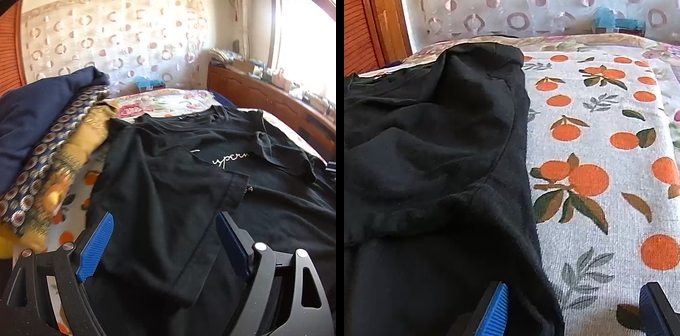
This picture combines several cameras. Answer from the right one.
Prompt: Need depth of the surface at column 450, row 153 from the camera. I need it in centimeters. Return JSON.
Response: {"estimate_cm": 19.9}

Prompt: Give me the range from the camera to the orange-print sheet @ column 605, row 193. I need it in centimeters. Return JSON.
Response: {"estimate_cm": 17.6}

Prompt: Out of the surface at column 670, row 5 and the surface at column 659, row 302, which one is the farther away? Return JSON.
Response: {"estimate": "surface at column 670, row 5"}

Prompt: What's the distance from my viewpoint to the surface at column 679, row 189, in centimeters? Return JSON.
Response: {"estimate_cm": 16.8}

